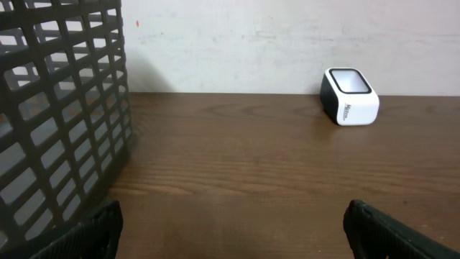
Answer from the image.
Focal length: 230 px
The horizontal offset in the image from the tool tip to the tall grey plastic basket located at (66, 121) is 0.154 m to the left.
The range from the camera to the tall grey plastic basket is 0.217 m.
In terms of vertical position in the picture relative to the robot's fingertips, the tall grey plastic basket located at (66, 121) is further up.
